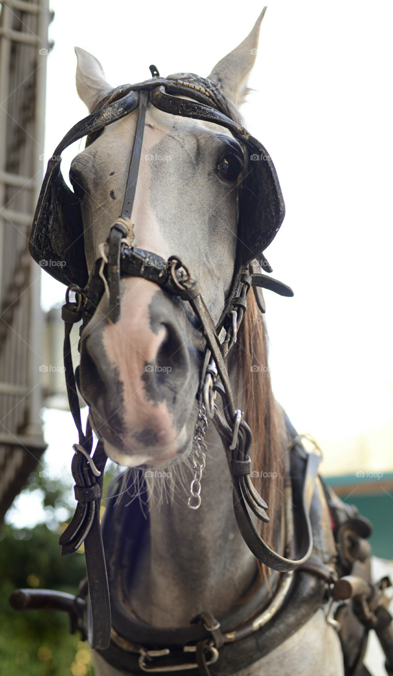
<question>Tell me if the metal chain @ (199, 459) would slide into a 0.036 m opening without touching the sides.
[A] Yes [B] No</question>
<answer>A</answer>
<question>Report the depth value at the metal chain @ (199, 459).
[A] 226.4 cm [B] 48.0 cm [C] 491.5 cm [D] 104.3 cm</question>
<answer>D</answer>
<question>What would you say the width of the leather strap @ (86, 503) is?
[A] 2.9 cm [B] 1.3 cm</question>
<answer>A</answer>
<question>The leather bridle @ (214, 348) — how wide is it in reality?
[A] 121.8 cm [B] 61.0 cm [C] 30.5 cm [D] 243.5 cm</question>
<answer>C</answer>
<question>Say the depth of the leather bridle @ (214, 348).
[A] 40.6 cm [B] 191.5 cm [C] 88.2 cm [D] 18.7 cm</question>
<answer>C</answer>
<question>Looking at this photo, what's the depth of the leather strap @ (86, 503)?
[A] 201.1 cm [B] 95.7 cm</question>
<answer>B</answer>
